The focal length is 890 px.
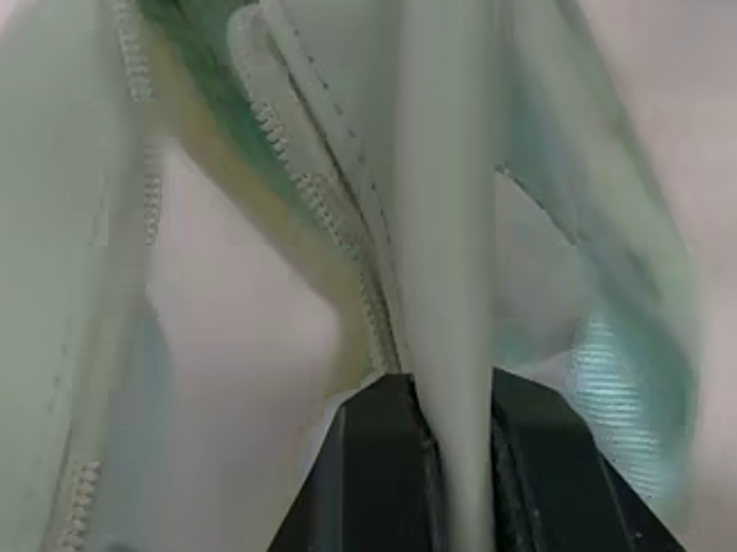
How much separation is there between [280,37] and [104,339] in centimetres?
4.3

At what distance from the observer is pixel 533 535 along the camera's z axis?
6.2 cm

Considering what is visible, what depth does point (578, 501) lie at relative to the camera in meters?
0.064

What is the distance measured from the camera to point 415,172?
0.287 feet

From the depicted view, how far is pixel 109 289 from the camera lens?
9.5 cm

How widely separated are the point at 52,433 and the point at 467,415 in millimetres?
42

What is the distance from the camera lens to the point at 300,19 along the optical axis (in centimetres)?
11.1

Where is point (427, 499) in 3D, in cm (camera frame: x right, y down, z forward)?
(0.4, 1.6, 6.4)

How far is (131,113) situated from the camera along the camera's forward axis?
104mm

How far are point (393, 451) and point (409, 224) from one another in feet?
0.084

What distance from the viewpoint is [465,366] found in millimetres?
74

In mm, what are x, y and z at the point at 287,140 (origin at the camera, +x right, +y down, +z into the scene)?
(-10, -16, 107)

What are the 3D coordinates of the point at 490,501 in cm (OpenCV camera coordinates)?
(0.9, 1.8, 6.8)

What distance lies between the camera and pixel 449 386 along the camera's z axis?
7.3 centimetres

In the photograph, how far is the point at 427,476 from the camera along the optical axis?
0.216 feet
